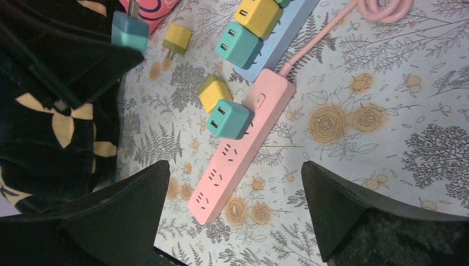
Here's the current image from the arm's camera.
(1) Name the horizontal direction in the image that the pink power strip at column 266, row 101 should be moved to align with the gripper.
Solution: left
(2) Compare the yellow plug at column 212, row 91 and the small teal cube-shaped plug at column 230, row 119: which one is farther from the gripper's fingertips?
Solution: the yellow plug
